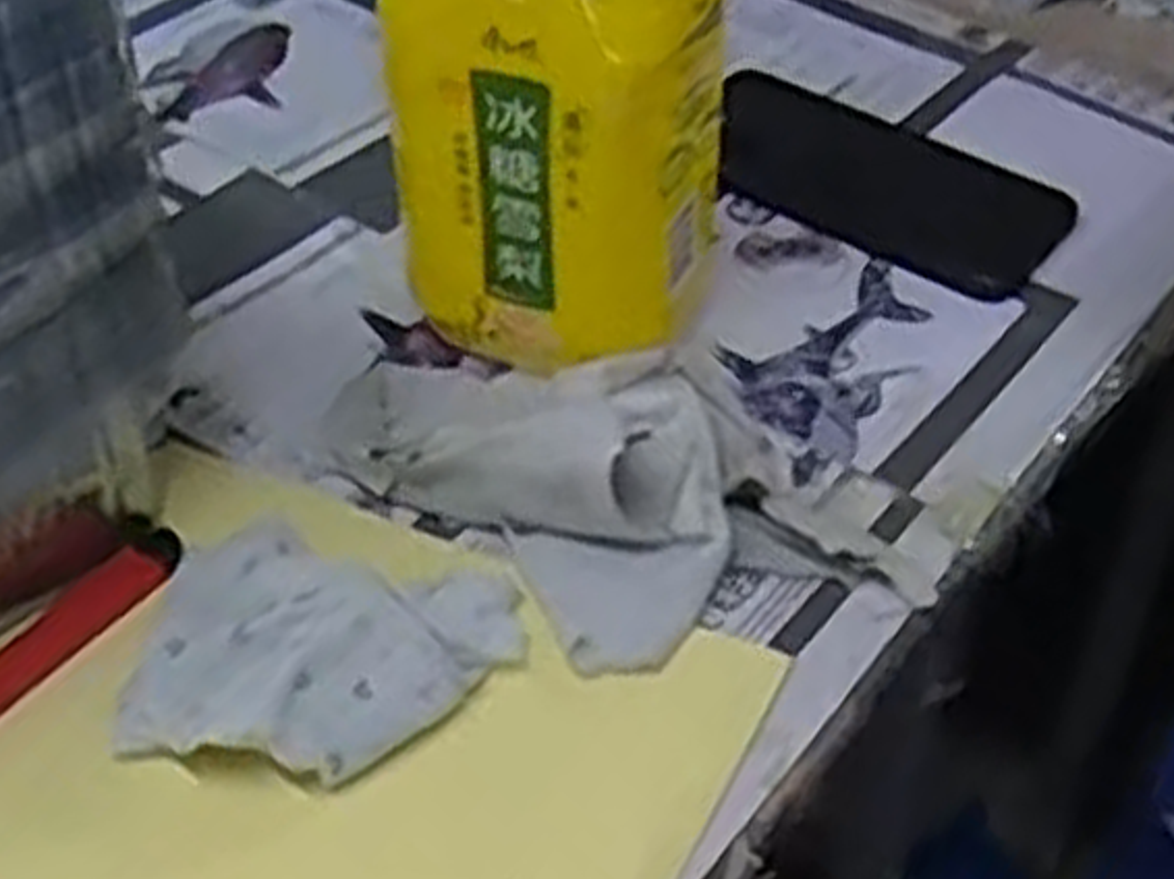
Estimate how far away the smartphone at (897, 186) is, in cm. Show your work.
Edge pixels: (722, 102), (1065, 239)
Actual size across the line of sight: about 15.1 cm
Size in the image = sqrt((1065 - 722)^2 + (239 - 102)^2) = 369 px
Focal length: about 1640 px
Depth = focal length * actual size / size in the image = 1640 * 15.1 / 369 = 67.1 cm
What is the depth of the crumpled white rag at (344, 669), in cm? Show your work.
Edge pixels: (157, 615), (518, 664)
Actual size across the line of sight: about 9.8 cm
Size in the image = sqrt((518 - 157)^2 + (664 - 615)^2) = 364 px
Depth = focal length * actual size / size in the image = 1640 * 9.8 / 364 = 44.2 cm
